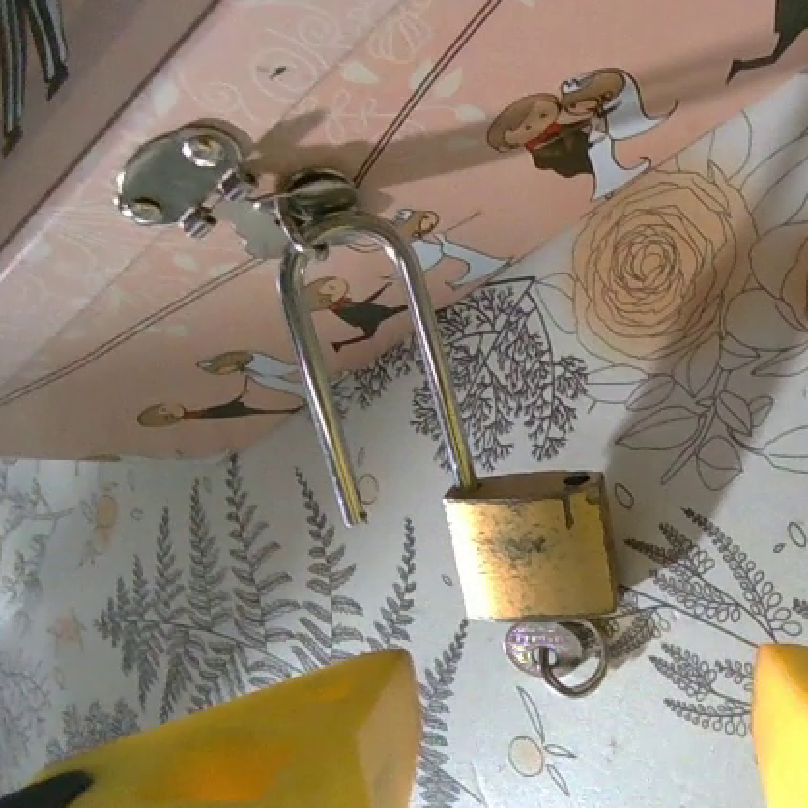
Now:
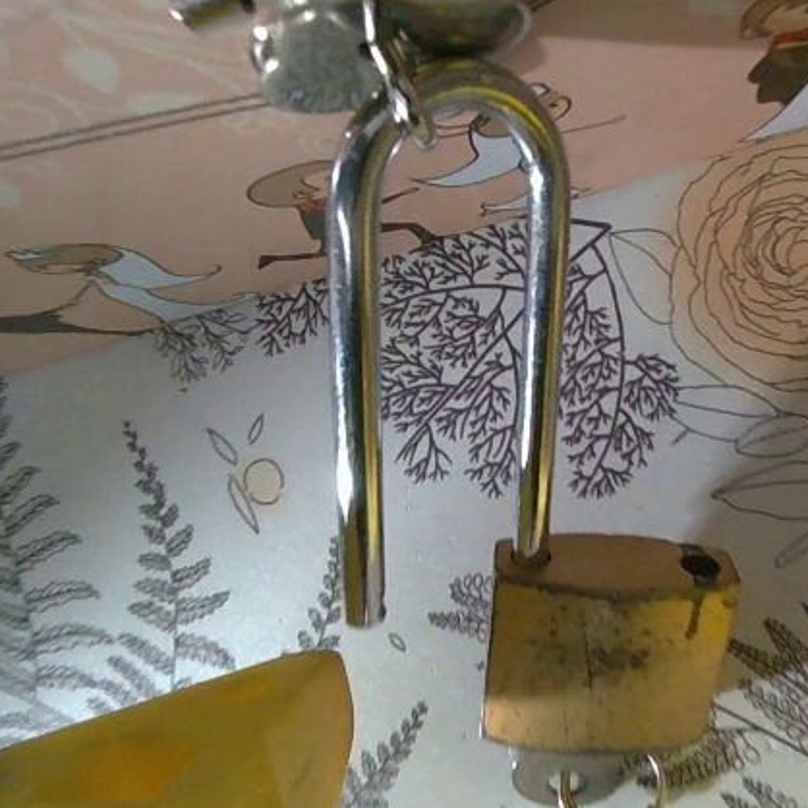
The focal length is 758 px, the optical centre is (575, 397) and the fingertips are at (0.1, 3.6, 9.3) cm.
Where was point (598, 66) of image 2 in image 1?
[430, 192]
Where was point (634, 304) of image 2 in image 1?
[555, 324]
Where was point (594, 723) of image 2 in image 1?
[527, 596]
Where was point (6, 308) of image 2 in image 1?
[212, 400]
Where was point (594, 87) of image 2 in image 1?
[440, 202]
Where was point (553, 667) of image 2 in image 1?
[490, 557]
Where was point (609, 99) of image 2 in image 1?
[459, 205]
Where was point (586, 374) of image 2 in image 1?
[532, 377]
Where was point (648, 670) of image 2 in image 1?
[548, 552]
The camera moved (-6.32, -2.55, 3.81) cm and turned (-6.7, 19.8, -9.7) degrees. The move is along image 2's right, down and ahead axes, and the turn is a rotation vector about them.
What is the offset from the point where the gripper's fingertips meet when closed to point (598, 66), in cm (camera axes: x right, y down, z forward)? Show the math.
Same point in image 1: (430, 192)
Lens distortion: small
Corrected for the turn = (430, 192) rotated by (6.7, -19.8, 9.7) degrees = (168, 7)
Parallax in x = 168 − 598 = -430 px
Pixels from centre = 168 − 575 = -407 px
Depth = (focal length × move right − pixels from centre × move ahead) / parallax = (758 × (-6.32) − (-407) × 3.81) / (-430) = (-4790.56 − (-1550.67)) / (-430) = -3239.89 / (-430) = 7.5 cm
Right of the camera = (x − centre x) × depth / focal length = (598 − 575) × 7.5 / 758 = 0.2 cm
Down from the camera = (y − centre y) × depth / focal length = (66 − 397) × 7.5 / 758 = -3.3 cm
From the fingertips = (right, down, depth) − fingertips = (0.2, -3.3, 7.5) − (0.1, 3.6, 9.3) = (0.1, -6.9, -1.8) cm
Is that point where the fingertips would close? no
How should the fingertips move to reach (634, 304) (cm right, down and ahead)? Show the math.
Same point in image 1: (555, 324)
Lens distortion: small
Corrected for the turn = (555, 324) rotated by (6.7, -19.8, 9.7) degrees = (300, 198)
Parallax in x = 300 − 634 = -334 px
Pixels from centre = 300 − 575 = -275 px
Depth = (focal length × move right − pixels from centre × move ahead) / parallax = (758 × (-6.32) − (-275) × 3.81) / (-334) = (-4790.56 − (-1047.75)) / (-334) = -3742.81 / (-334) = 11.2 cm
Right of the camera = (x − centre x) × depth / focal length = (634 − 575) × 11.2 / 758 = 0.9 cm
Down from the camera = (y − centre y) × depth / focal length = (304 − 397) × 11.2 / 758 = -1.4 cm
From the fingertips = (right, down, depth) − fingertips = (0.9, -1.4, 11.2) − (0.1, 3.6, 9.3) = (0.8, -5.0, 1.9) cm
Is that point where the fingertips would close? no
